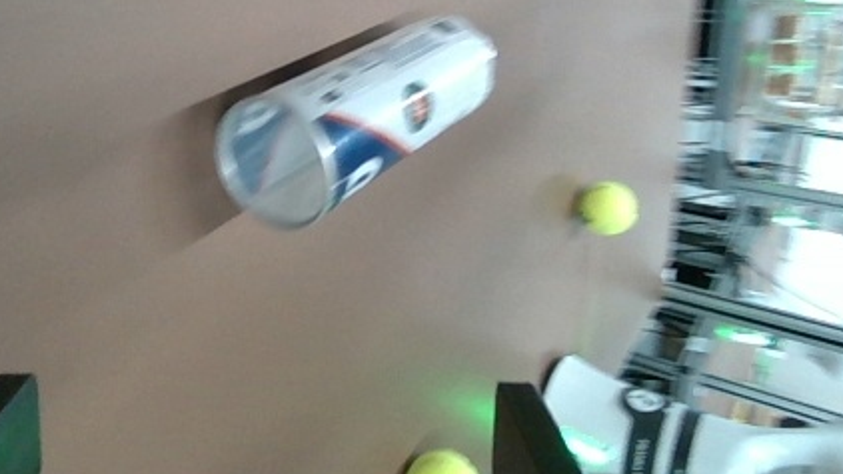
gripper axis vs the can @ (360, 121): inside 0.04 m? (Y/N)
N
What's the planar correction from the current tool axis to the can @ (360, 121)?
right by 0.034 m and up by 0.046 m
